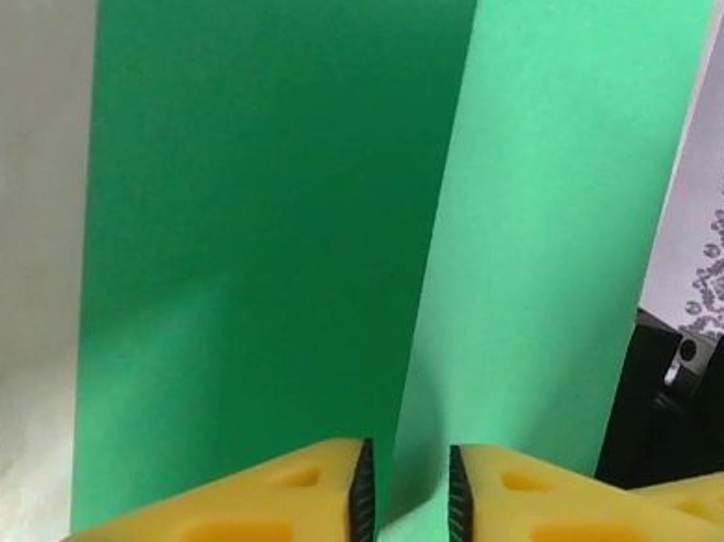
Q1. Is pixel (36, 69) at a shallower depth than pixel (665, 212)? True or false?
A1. true

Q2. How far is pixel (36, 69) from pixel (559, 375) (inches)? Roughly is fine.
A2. 3

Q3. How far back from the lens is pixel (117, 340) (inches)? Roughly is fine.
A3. 4

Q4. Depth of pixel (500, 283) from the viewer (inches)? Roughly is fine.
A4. 4

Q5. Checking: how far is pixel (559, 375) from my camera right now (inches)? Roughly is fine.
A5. 5

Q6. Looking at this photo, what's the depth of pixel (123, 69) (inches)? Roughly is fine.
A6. 3

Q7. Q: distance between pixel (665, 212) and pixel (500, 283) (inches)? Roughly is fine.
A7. 25

